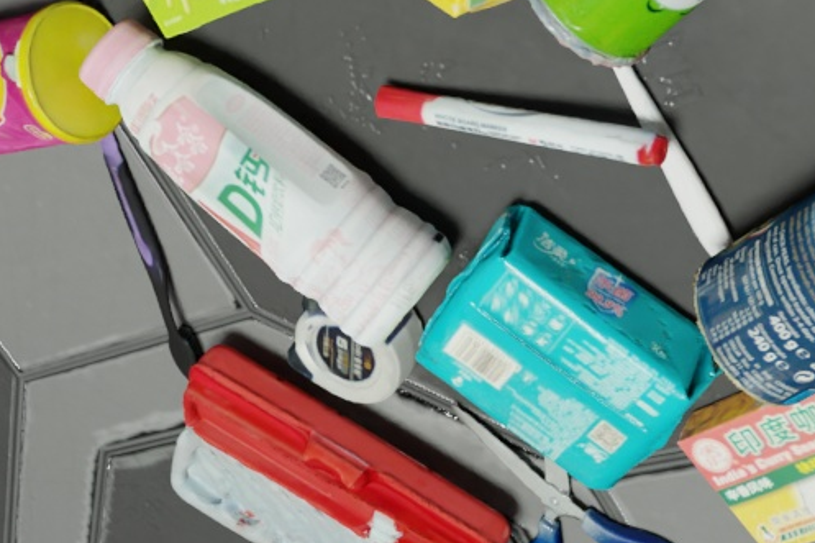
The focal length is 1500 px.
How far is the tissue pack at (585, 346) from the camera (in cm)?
72.7
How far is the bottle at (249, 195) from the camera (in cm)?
73.5
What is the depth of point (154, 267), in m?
0.824
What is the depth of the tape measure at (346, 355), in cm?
79.0
